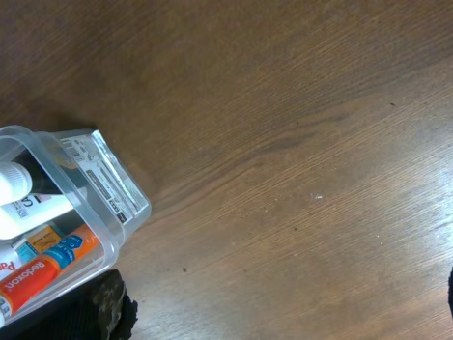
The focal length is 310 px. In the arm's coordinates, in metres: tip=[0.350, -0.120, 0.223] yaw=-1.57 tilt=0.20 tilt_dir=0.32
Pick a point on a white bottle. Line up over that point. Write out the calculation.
White bottle: at (3, 221)
Where the gripper would land: (290, 152)
Error right in the picture ≈ -0.227 m
Error up in the picture ≈ -0.043 m
Picture right, in the arm's axes = (cos(yaw), sin(yaw)) = (cos(-1.57), sin(-1.57)) = (0.001, -1.000)
Picture up, in the arm's axes = (-sin(yaw), cos(yaw)) = (1.000, 0.001)
Move = error right × picture right + error up × picture up = -0.227 × (0.001, -1.000) + (-0.043) × (1.000, 0.001) = (-0.043, 0.227) m
New position = tip + move = (0.350, -0.120) + (-0.043, 0.227) = (0.307, 0.107) m
Length of the move = √((-0.043)² + 0.227²) = 0.231 m
Lined up already (within 0.02 m)? 0.231 ≥ 0.02, so no
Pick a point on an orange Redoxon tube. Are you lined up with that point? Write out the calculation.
Orange Redoxon tube: at (20, 286)
Where the gripper would land: (290, 152)
Error right in the picture ≈ -0.219 m
Error up in the picture ≈ -0.098 m
Picture right, in the arm's axes = (cos(yaw), sin(yaw)) = (cos(-1.57), sin(-1.57)) = (0.001, -1.000)
Picture up, in the arm's axes = (-sin(yaw), cos(yaw)) = (1.000, 0.001)
Move = error right × picture right + error up × picture up = -0.219 × (0.001, -1.000) + (-0.098) × (1.000, 0.001) = (-0.098, 0.219) m
New position = tip + move = (0.350, -0.120) + (-0.098, 0.219) = (0.252, 0.099) m
Length of the move = √((-0.098)² + 0.219²) = 0.240 m
Lined up (within 0.02 m)? 0.240 ≥ 0.02, so no
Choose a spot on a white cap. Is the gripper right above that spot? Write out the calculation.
White cap: at (1, 182)
Where the gripper would land: (290, 152)
Error right in the picture ≈ -0.205 m
Error up in the picture ≈ -0.005 m
Picture right, in the arm's axes = (cos(yaw), sin(yaw)) = (cos(-1.57), sin(-1.57)) = (0.001, -1.000)
Picture up, in the arm's axes = (-sin(yaw), cos(yaw)) = (1.000, 0.001)
Move = error right × picture right + error up × picture up = -0.205 × (0.001, -1.000) + (-0.005) × (1.000, 0.001) = (-0.005, 0.205) m
New position = tip + move = (0.350, -0.120) + (-0.005, 0.205) = (0.345, 0.085) m
Length of the move = √((-0.005)² + 0.205²) = 0.205 m
Lined up (within 0.02 m)? 0.205 ≥ 0.02, so no
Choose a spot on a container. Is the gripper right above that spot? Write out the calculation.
Container: at (76, 158)
Where the gripper would land: (290, 152)
Error right in the picture ≈ -0.180 m
Error up in the picture ≈ 0.004 m
Picture right, in the arm's axes = (cos(yaw), sin(yaw)) = (cos(-1.57), sin(-1.57)) = (0.001, -1.000)
Picture up, in the arm's axes = (-sin(yaw), cos(yaw)) = (1.000, 0.001)
Move = error right × picture right + error up × picture up = -0.180 × (0.001, -1.000) + 0.004 × (1.000, 0.001) = (0.004, 0.180) m
New position = tip + move = (0.350, -0.120) + (0.004, 0.180) = (0.354, 0.060) m
Length of the move = √(0.004² + 0.180²) = 0.180 m
Lined up (within 0.02 m)? 0.180 ≥ 0.02, so no
